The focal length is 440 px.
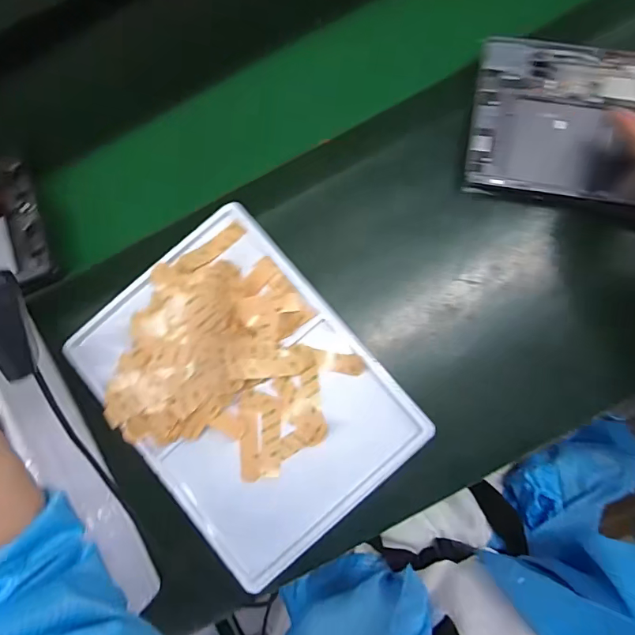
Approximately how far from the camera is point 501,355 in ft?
1.52

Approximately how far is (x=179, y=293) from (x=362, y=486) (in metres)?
0.27

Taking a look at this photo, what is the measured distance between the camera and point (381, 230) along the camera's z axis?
0.49 meters

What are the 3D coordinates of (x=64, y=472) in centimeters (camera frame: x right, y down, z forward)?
(-23.4, 14.4, 40.7)

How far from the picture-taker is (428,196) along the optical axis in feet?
1.58

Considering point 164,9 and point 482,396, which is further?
point 164,9

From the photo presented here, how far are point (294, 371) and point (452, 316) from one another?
17.7 cm

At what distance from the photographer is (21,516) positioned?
0.991ft

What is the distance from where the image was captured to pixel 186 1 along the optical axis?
62.8 centimetres

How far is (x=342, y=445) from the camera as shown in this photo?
452mm

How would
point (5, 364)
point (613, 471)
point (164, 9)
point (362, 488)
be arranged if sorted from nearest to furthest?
1. point (5, 364)
2. point (362, 488)
3. point (613, 471)
4. point (164, 9)

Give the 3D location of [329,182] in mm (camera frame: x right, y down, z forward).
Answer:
(14, -151, 491)

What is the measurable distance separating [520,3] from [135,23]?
20.65 inches

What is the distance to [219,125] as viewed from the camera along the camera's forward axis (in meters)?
0.61

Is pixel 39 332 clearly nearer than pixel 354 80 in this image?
Yes

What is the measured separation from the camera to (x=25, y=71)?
0.57m

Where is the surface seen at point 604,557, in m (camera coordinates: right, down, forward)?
(0.177, 0.148, 0.272)

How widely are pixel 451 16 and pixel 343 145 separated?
31.0 centimetres

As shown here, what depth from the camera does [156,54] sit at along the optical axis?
2.107ft

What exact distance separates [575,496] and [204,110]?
0.67 m

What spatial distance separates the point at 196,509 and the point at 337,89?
0.63 meters

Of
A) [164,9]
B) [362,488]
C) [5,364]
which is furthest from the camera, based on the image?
[164,9]

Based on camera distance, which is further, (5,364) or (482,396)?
(482,396)
